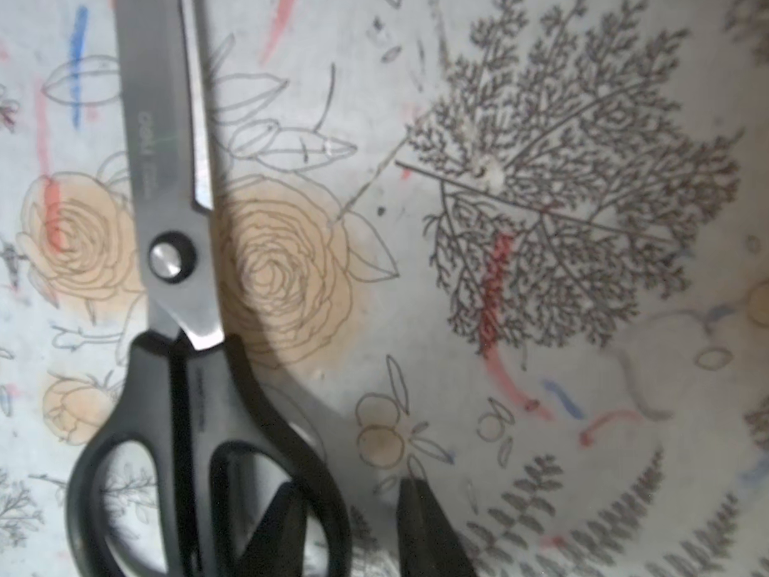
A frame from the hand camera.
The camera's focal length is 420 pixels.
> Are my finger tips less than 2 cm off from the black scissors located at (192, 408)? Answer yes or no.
no
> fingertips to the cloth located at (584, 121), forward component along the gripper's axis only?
It's 16 mm.
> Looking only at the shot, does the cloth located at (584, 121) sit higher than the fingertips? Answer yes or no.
Yes.
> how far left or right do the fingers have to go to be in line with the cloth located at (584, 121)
Probably 41 mm to the right.
